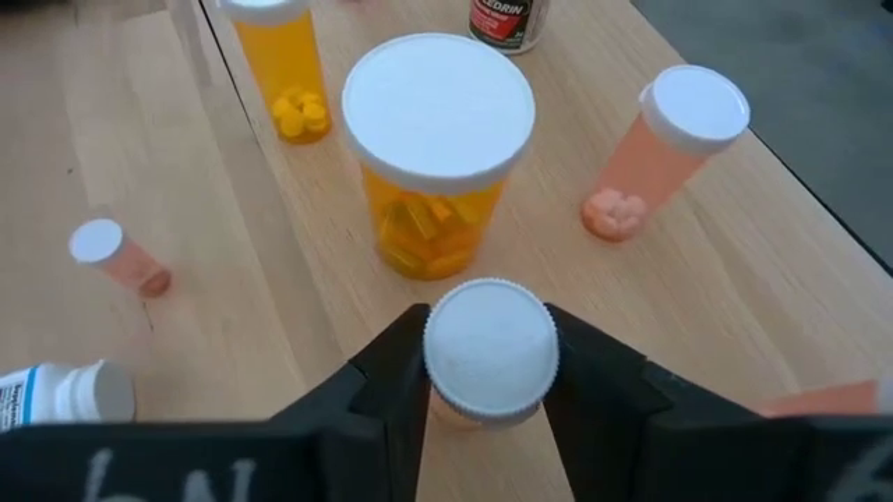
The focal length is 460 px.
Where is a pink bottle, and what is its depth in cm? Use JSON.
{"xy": [692, 119], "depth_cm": 11.7}
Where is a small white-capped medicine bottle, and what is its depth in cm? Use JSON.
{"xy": [53, 392], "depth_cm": 23.0}
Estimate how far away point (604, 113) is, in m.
0.194
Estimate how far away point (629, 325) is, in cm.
15.4
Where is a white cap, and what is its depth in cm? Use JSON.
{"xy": [438, 106], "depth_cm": 10.3}
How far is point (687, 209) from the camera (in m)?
0.175
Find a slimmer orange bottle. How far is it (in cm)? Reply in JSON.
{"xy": [274, 21], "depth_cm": 12.7}
